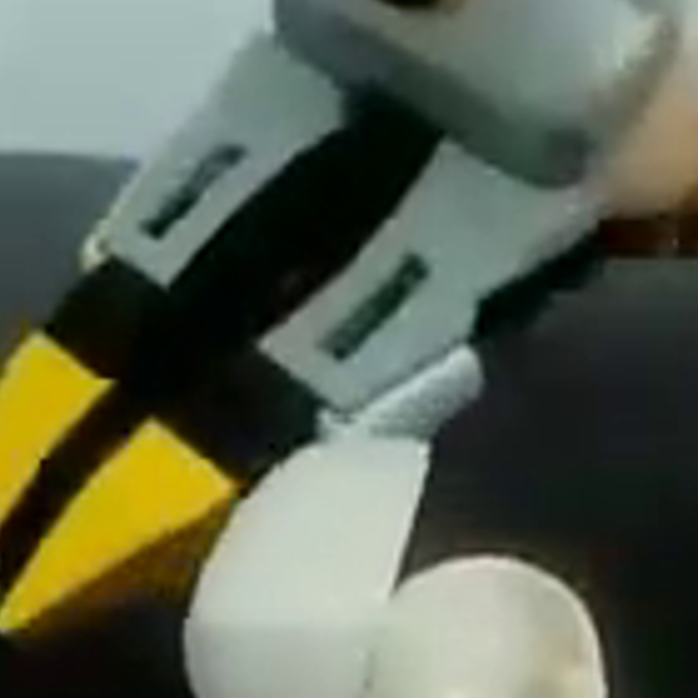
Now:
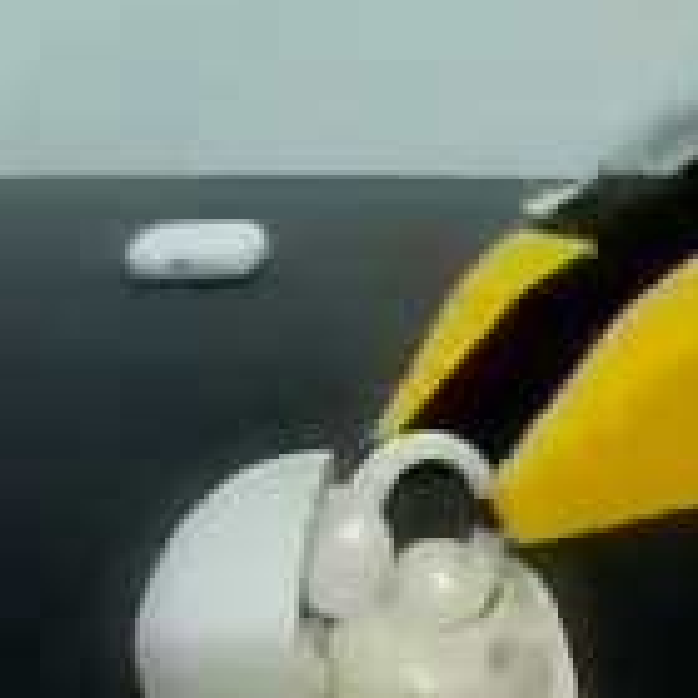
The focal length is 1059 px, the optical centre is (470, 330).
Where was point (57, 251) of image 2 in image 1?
[55, 232]
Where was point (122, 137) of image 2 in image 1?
[124, 120]
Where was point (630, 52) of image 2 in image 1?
hidden
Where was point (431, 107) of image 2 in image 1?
hidden
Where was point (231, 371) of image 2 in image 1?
hidden
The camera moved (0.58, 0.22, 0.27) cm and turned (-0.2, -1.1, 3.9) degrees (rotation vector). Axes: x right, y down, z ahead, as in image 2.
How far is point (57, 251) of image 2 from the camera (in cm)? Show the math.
Same point in image 1: (55, 232)
Lens distortion: too large to triangulate
Depth ≈ 49.4 cm
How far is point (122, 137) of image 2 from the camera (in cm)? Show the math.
Same point in image 1: (124, 120)
Lens distortion: too large to triangulate
Depth ≈ 77.1 cm
